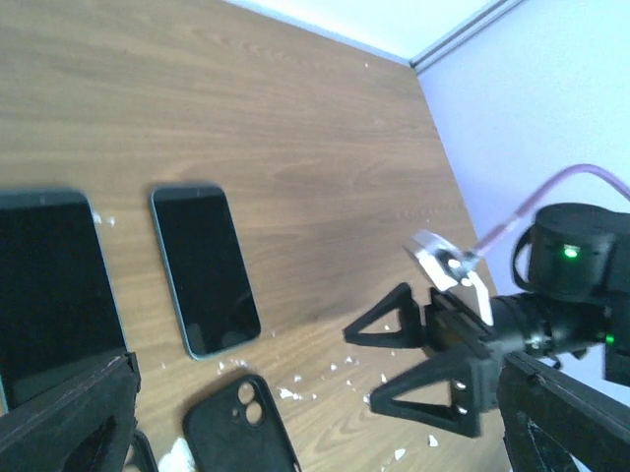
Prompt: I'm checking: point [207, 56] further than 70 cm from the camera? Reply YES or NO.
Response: NO

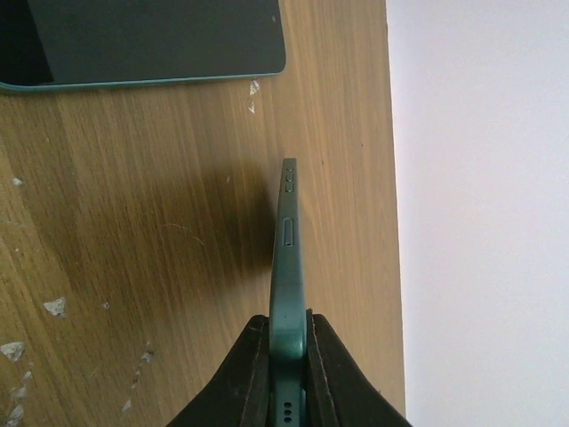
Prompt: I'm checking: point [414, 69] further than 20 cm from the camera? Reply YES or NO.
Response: YES

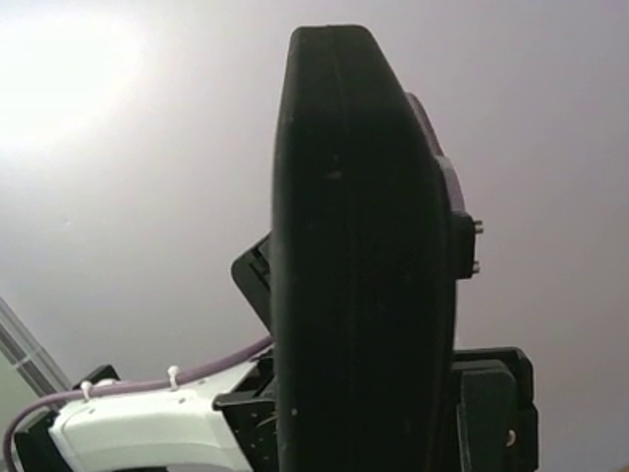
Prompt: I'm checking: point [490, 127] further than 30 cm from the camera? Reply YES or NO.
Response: YES

